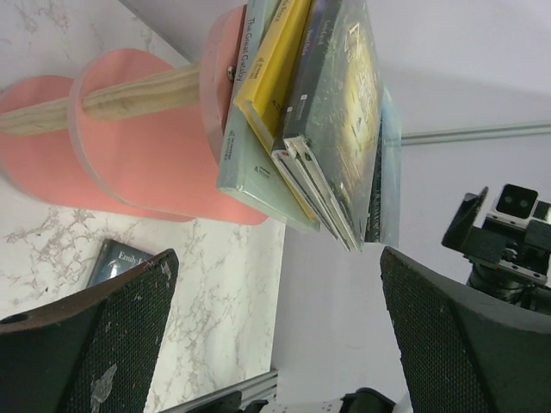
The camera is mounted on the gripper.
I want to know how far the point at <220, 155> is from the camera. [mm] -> I'd say 248 millimeters.
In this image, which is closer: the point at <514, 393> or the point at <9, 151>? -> The closer one is the point at <514, 393>.
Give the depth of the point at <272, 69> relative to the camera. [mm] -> It's about 229 millimeters away.
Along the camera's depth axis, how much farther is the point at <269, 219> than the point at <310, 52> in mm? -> Roughly 760 millimeters farther from the camera.
